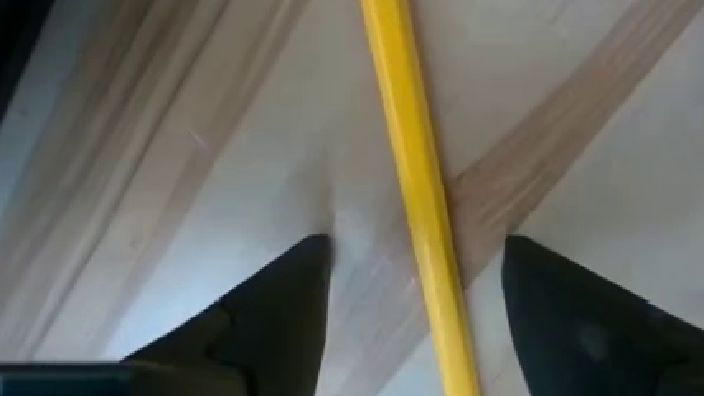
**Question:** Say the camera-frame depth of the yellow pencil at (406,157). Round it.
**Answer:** 10 centimeters.

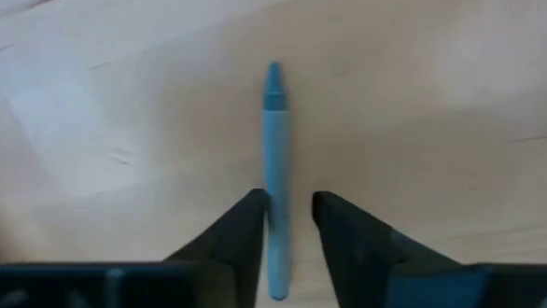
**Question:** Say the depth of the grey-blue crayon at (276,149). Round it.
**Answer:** 9 centimeters.

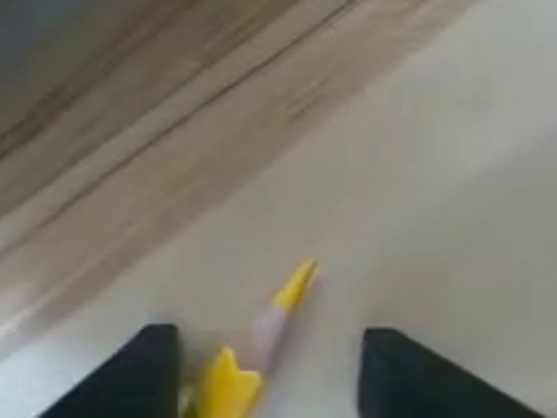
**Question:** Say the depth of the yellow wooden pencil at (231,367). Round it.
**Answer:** 11 centimeters.

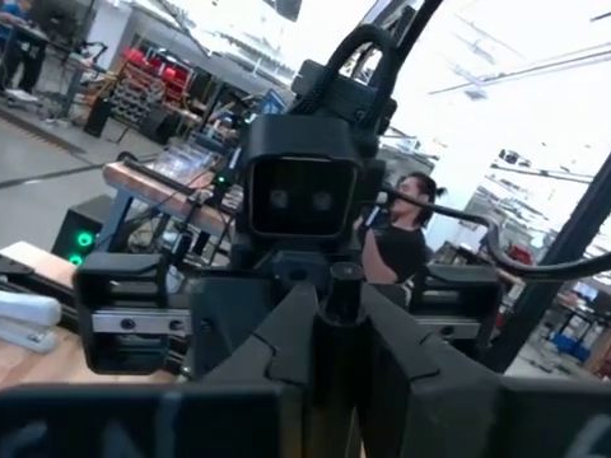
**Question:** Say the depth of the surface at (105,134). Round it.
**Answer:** 537 centimeters.

